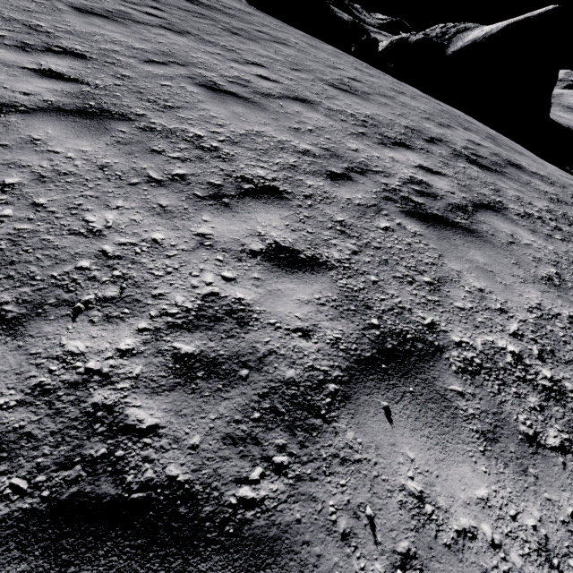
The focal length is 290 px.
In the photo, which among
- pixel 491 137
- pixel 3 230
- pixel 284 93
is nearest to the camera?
pixel 3 230

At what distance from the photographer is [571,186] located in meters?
8.23

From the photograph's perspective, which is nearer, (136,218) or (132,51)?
(136,218)

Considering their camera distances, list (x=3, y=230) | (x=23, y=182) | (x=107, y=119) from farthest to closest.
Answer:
(x=107, y=119)
(x=23, y=182)
(x=3, y=230)

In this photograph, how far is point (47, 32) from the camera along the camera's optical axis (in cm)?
470

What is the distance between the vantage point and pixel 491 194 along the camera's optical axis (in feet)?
17.0

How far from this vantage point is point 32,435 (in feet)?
4.10

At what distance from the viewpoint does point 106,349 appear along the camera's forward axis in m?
1.58

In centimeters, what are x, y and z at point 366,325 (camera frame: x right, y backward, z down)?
(62, -221, 30)

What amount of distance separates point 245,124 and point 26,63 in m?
2.89

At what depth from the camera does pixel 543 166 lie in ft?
33.1

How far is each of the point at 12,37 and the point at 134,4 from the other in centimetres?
546

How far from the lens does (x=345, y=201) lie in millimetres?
3467

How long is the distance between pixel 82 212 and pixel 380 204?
3.18 m

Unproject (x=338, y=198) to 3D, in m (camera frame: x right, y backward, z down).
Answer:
(0.64, -3.49, -1.07)

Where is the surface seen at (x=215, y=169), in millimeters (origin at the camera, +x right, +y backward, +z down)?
(-790, -3182, -1298)

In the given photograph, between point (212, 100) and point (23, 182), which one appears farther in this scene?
point (212, 100)

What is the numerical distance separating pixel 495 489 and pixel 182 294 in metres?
2.22

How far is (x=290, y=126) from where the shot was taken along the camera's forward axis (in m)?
4.70

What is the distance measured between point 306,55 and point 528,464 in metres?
11.6

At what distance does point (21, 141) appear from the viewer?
263cm

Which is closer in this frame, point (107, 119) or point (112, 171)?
point (112, 171)

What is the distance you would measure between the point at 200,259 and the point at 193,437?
1.27 m
